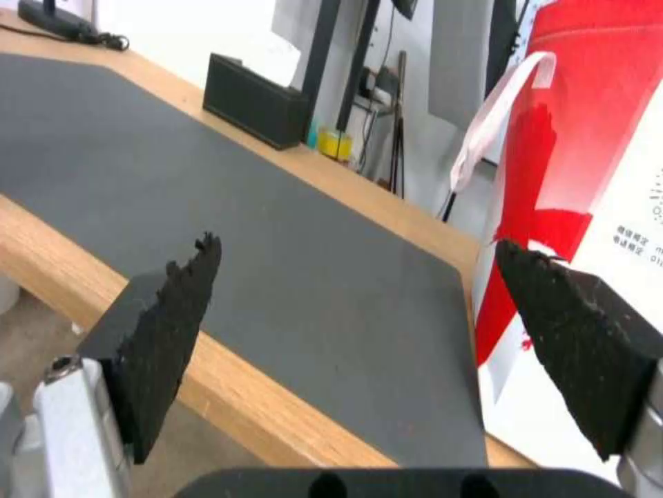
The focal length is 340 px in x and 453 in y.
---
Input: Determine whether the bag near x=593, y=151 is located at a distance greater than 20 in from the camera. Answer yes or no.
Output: No.
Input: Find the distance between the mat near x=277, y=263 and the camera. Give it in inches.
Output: 16.1
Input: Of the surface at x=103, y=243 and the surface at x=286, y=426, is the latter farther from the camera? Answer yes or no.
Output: No.
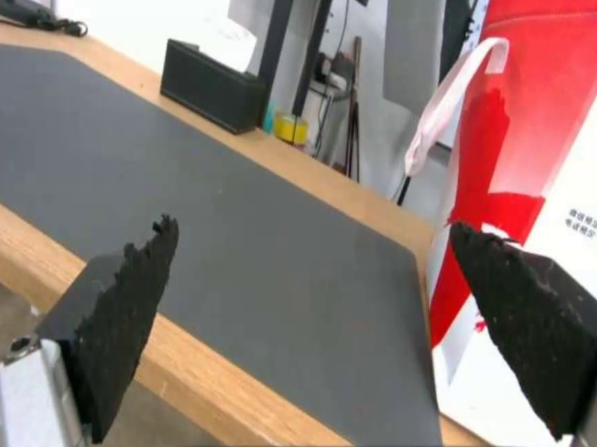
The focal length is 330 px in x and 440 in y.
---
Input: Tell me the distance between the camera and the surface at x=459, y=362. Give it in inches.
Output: 11.5
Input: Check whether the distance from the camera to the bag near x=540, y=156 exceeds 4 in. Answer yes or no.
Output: Yes.
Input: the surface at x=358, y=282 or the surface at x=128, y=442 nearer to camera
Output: surface at x=358, y=282
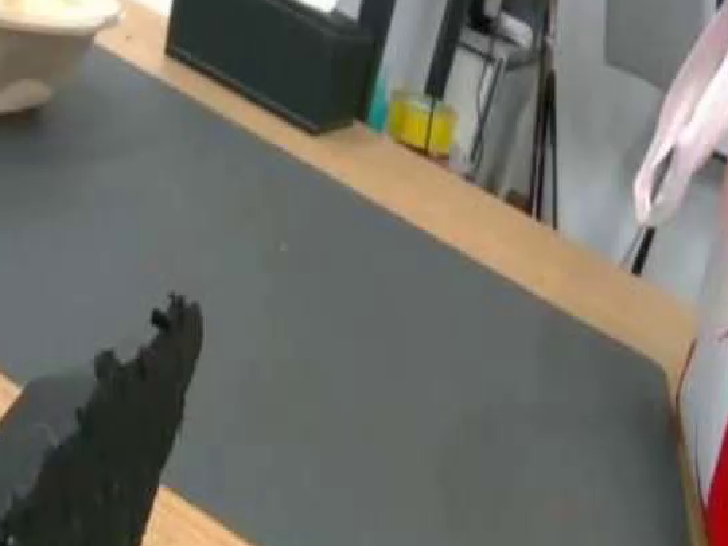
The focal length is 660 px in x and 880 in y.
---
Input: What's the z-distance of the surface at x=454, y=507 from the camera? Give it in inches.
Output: 13.5
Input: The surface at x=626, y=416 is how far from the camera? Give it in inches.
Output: 18.9
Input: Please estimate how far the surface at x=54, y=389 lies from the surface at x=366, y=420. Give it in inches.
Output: 11.4
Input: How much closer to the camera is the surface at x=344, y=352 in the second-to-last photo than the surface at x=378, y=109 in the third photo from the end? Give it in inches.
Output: 82.6
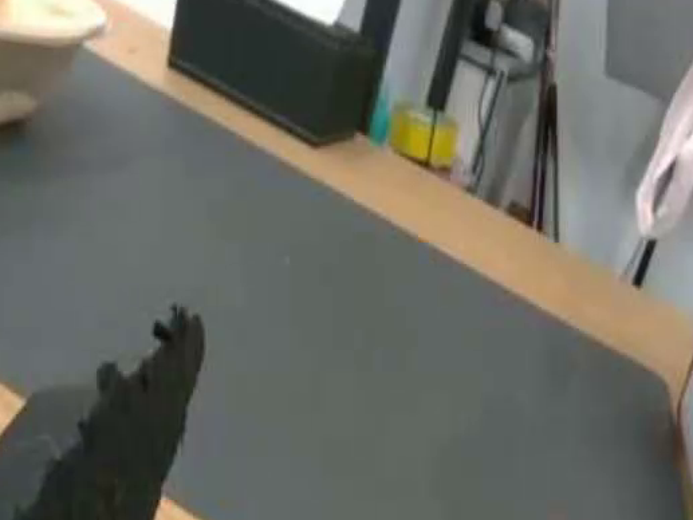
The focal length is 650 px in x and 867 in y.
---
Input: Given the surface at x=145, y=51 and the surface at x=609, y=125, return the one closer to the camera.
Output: surface at x=145, y=51
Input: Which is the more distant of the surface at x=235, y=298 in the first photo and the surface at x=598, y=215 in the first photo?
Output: surface at x=235, y=298 in the first photo
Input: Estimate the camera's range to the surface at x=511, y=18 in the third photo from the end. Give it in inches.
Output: 11.0
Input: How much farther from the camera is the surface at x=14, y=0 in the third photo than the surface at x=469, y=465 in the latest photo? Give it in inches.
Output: 6.7
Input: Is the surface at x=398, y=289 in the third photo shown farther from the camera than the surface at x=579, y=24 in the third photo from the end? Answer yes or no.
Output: Yes.
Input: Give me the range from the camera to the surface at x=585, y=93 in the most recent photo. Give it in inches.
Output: 105.8
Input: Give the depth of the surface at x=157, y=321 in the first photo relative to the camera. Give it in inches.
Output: 3.5
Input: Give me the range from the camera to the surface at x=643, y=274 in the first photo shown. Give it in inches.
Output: 8.8
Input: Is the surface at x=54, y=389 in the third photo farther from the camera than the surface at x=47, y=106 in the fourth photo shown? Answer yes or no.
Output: No.
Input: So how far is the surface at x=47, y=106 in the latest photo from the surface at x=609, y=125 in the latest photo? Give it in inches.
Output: 98.7
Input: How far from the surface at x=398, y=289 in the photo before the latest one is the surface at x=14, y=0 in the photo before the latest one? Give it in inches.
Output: 13.9
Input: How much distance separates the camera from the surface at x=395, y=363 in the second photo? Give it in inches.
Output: 13.8
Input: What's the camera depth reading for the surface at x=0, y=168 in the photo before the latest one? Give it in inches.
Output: 17.9
